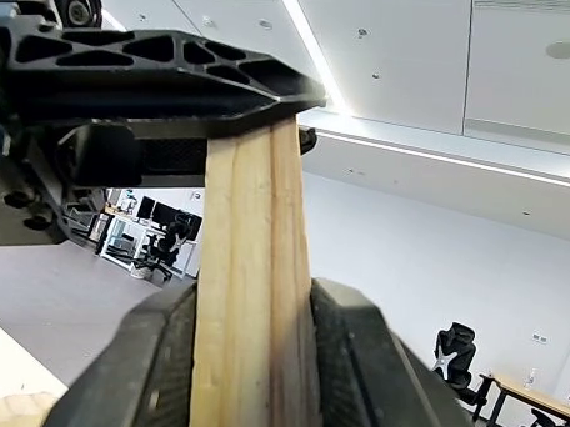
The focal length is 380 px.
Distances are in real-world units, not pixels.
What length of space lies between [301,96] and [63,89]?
0.06 m

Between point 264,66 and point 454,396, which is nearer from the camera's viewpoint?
point 454,396

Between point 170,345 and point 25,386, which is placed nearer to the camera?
point 170,345

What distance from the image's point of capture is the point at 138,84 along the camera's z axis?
9.8 cm

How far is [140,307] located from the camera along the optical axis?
7.3 cm

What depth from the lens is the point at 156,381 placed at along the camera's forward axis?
0.195 feet

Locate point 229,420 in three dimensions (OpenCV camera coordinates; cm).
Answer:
(-1.1, 4.2, 7.3)

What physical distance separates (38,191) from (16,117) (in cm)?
2.1

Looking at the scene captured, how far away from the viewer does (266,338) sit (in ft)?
0.27

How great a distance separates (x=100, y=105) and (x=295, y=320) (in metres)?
0.07

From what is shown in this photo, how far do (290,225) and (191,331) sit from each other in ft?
0.12

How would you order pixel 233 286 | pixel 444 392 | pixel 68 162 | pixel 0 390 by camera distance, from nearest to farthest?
pixel 444 392 → pixel 233 286 → pixel 68 162 → pixel 0 390

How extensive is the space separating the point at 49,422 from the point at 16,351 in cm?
72.1

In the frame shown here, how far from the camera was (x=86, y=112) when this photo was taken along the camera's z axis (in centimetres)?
9.8

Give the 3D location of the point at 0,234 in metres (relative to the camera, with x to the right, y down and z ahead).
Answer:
(-0.087, 0.006, 0.113)

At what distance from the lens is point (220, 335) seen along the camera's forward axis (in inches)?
3.20

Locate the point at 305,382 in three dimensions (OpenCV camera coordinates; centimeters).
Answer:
(0.4, 3.6, 7.9)

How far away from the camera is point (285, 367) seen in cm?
7.9

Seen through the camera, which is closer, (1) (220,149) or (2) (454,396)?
(2) (454,396)

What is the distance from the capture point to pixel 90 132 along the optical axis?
0.13 meters

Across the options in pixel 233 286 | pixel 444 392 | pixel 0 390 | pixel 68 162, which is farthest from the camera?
pixel 0 390

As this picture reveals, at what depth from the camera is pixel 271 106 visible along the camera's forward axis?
0.352 feet
